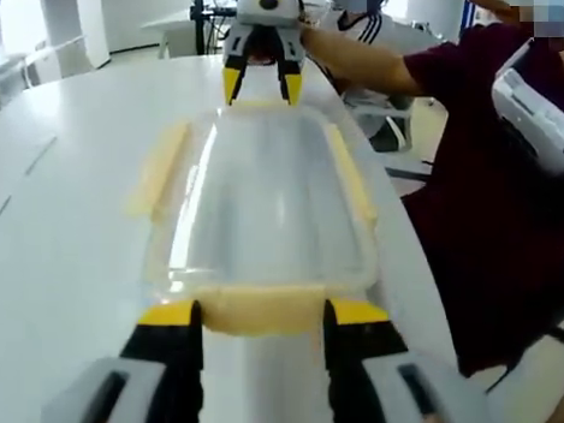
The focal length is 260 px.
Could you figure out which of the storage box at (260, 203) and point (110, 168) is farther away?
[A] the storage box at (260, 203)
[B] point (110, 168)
[B]
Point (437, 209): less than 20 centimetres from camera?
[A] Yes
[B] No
[B]
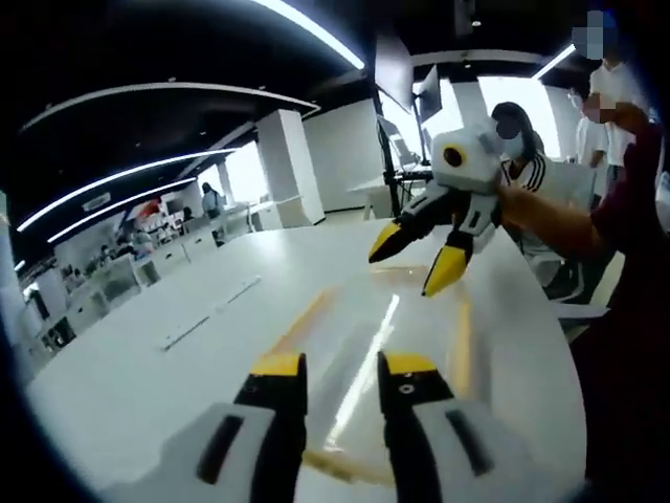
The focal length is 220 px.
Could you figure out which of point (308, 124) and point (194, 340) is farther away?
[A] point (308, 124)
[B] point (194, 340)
[A]
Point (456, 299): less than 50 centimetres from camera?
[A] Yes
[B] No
[A]
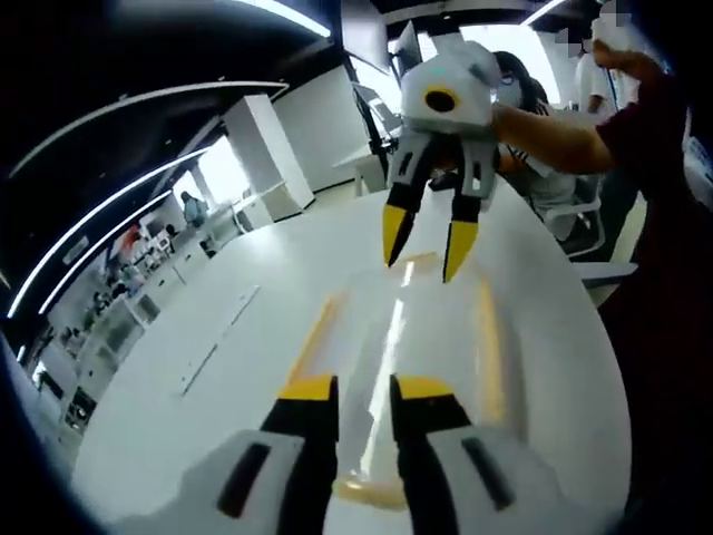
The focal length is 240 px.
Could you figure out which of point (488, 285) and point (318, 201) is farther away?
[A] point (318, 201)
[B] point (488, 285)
[A]
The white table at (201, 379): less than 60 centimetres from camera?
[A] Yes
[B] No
[A]
